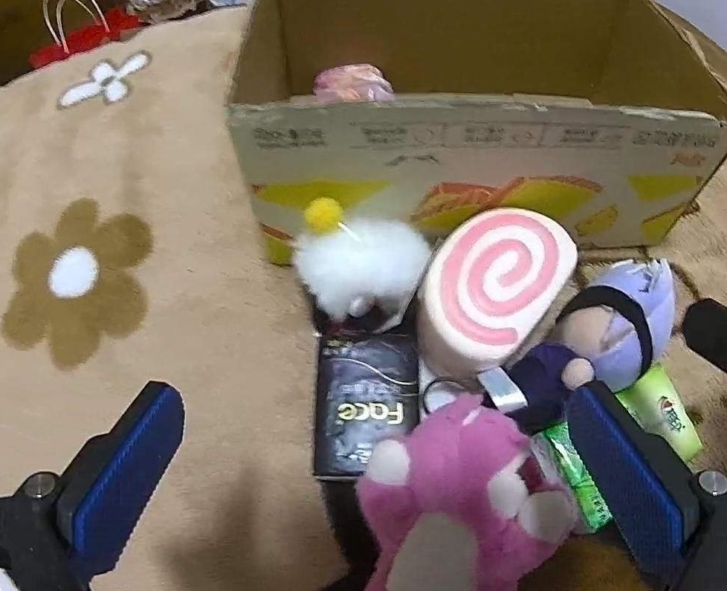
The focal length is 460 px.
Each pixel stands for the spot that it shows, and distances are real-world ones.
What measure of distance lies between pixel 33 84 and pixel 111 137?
0.18 m

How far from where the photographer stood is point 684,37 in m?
0.19

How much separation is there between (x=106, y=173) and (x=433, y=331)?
0.823 feet

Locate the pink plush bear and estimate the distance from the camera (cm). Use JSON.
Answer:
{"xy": [449, 542], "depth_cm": 14.4}

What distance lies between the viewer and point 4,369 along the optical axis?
0.21 m

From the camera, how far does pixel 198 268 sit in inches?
9.64

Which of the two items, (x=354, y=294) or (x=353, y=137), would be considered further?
(x=354, y=294)

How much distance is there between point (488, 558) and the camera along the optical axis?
0.14 m

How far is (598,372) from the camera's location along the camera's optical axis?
0.553ft

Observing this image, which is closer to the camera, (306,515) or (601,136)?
(601,136)

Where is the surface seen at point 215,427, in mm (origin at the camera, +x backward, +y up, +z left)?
(-205, -64, 70)

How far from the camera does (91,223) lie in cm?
25.8

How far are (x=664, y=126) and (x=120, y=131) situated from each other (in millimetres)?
353

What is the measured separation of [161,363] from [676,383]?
28.2 centimetres

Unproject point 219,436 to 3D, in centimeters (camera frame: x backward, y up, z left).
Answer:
(-20.3, -6.8, 6.8)

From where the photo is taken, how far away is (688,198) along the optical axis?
0.21 m

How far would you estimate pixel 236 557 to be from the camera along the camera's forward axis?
0.18 metres

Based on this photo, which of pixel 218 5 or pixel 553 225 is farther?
pixel 218 5

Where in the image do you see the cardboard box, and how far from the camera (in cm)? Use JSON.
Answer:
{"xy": [479, 155], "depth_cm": 17.4}
